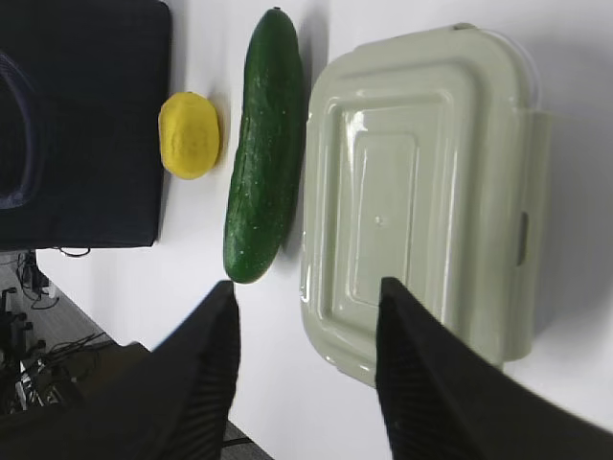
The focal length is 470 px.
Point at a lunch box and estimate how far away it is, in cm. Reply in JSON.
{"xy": [420, 192], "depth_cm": 17.2}
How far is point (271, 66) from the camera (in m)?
0.276
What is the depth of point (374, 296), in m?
0.191
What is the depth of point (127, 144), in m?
0.420
